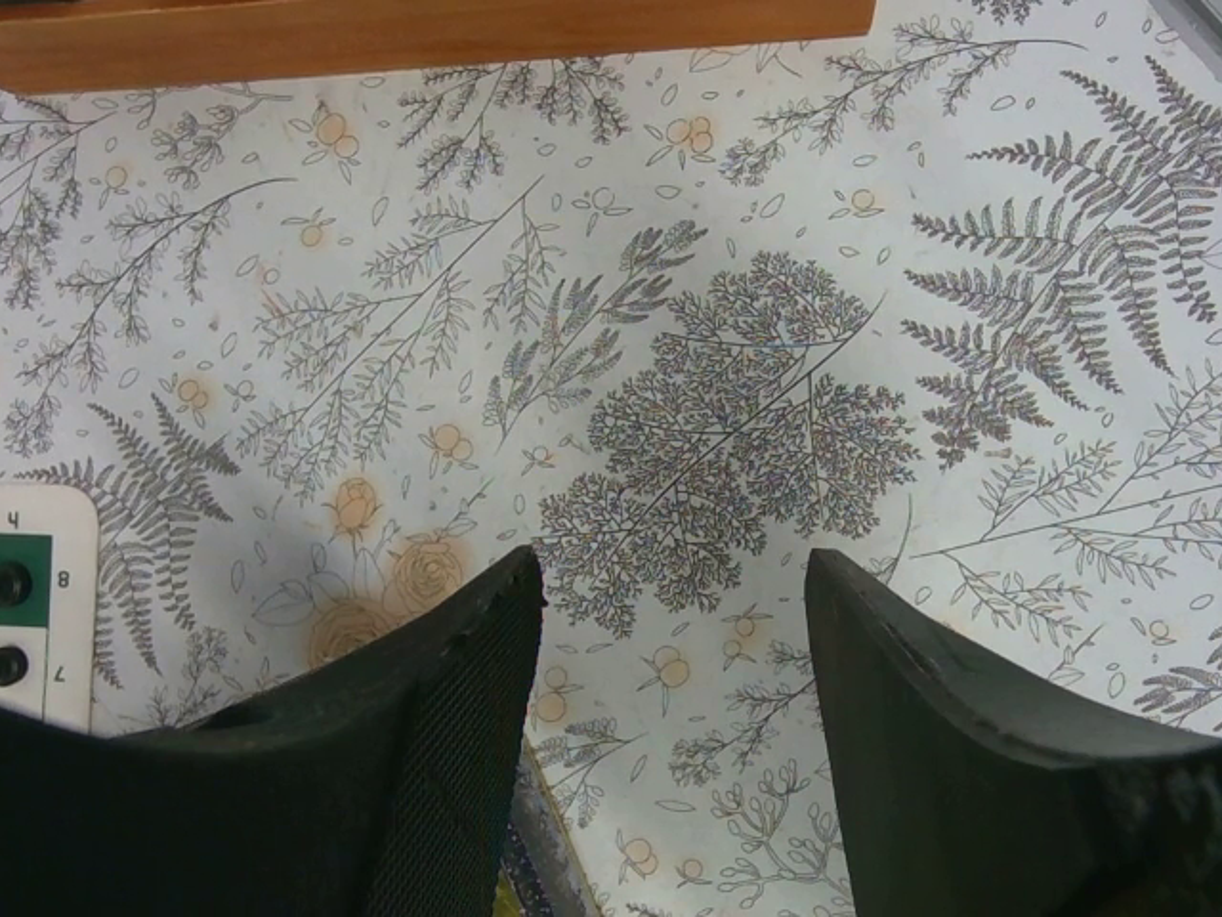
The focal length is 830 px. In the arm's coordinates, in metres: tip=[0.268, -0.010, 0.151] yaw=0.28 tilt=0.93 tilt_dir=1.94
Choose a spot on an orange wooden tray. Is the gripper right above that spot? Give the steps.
Orange wooden tray: pixel (96, 42)
Going straight down, the gripper lands at: (734, 540)
Error right in the picture ≈ -0.227 m
Error up in the picture ≈ 0.182 m
Picture right, in the arm's axes = (cos(yaw), sin(yaw)) = (cos(0.28), sin(0.28)) = (0.961, 0.276)
Picture up, in the arm's axes = (-sin(yaw), cos(yaw)) = (-0.276, 0.961)
Move = error right · picture right + error up · picture up = -0.227 · (0.961, 0.276) + 0.182 · (-0.276, 0.961) = (-0.268, 0.112) m
Target = tip + move = (0.268, -0.010) + (-0.268, 0.112) = (0.000, 0.102) m
Length of the move = √((-0.268)² + 0.112²) = 0.290 m
Lined up (within 0.02 m)? 0.290 ≥ 0.02, so no
